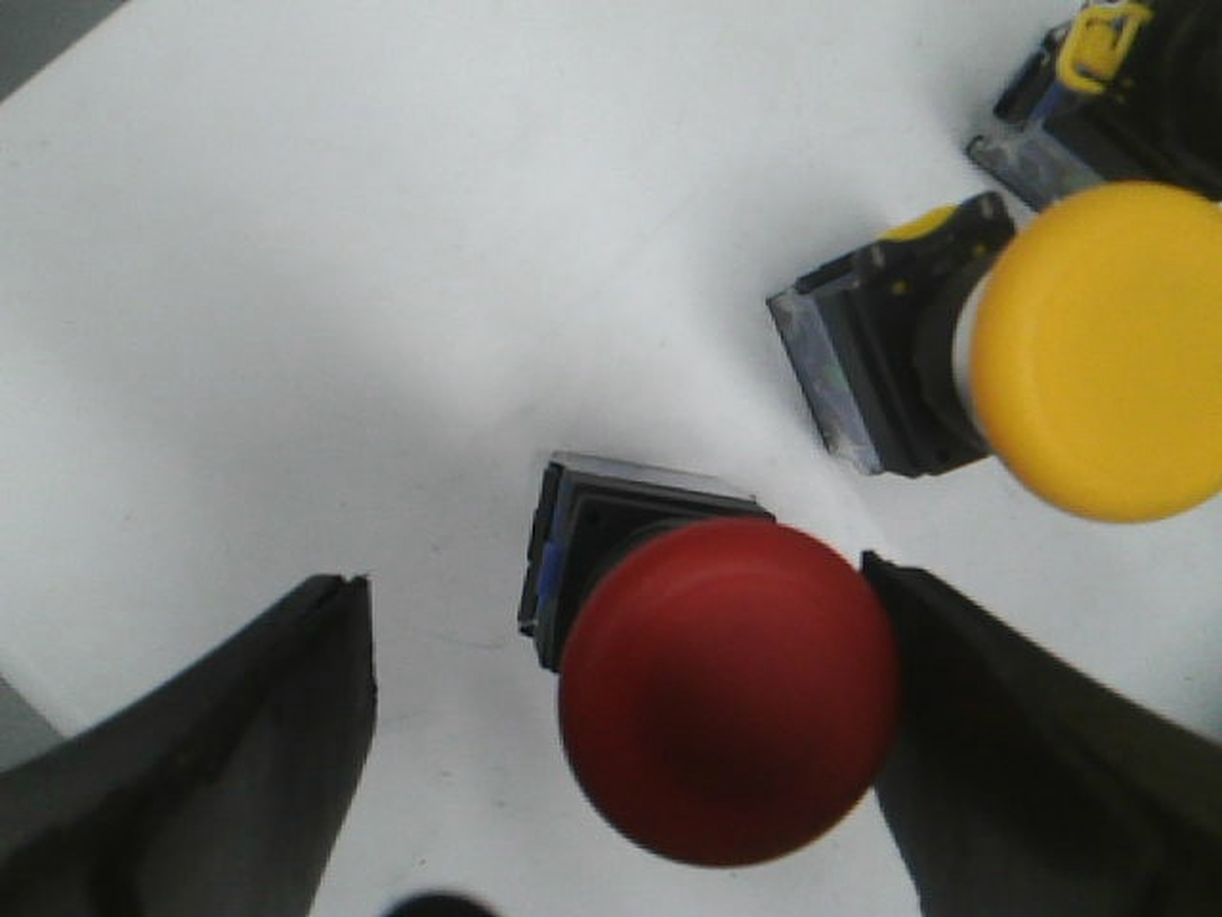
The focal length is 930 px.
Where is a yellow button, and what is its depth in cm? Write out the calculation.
Location: (1096, 339)
Edges: (1095, 188), (1095, 518)
Apparent size = 518 - 188 = 330 px
Physical size: about 3.7 cm
Distance = focal length * physical size / apparent size = 930 * 3.7 / 330 = 10.4 cm
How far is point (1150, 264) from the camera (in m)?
0.103
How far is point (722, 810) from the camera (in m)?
0.101
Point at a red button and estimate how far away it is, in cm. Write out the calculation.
Location: (732, 667)
Edges: (729, 520), (729, 864)
Apparent size = 864 - 520 = 344 px
Physical size: about 3.7 cm
Distance = focal length * physical size / apparent size = 930 * 3.7 / 344 = 10.0 cm
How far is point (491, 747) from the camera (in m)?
0.175
